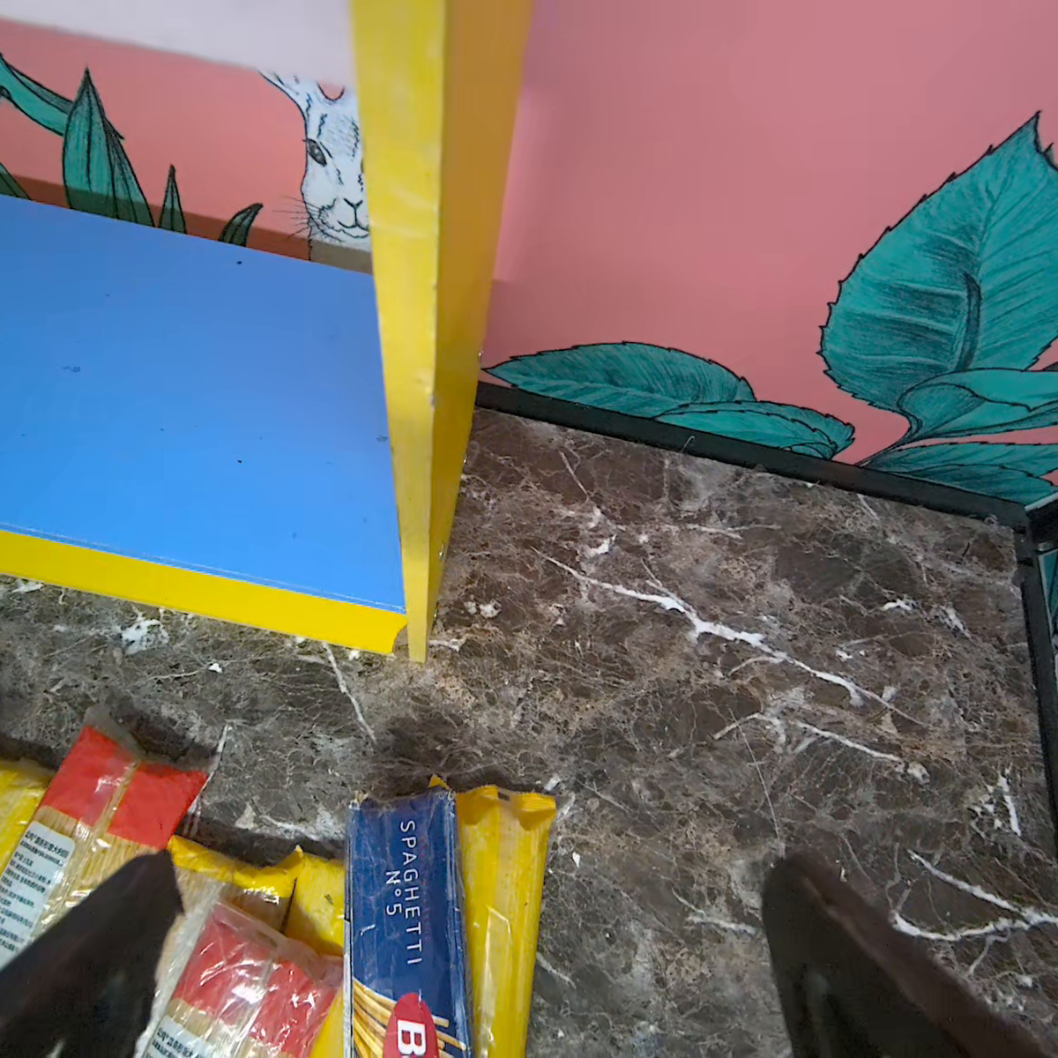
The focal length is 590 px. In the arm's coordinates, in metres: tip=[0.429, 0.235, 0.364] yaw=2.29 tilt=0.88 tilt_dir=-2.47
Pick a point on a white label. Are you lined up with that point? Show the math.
White label: at (1, 935)
Where the gripper would land if it went straight down: (441, 838)
Error right in the image ~ -0.255 m
Error up in the image ~ -0.049 m
Image right, in the arm's axes = (cos(yaw), sin(yaw)) = (cos(2.29), sin(2.29)) = (-0.659, 0.752)
Image up, in the arm's axes = (-sin(yaw), cos(yaw)) = (-0.752, -0.659)
Move = error right * image right + error up * image up = -0.255 * (-0.659, 0.752) + (-0.049) * (-0.752, -0.659) = (0.205, -0.159) m
Target = tip + move = (0.429, 0.235) + (0.205, -0.159) = (0.634, 0.076) m
Length of the move = sqrt(0.205**2 + (-0.159)**2) = 0.259 m
Lined up (within 0.02 m)? 0.259 >= 0.02, so no
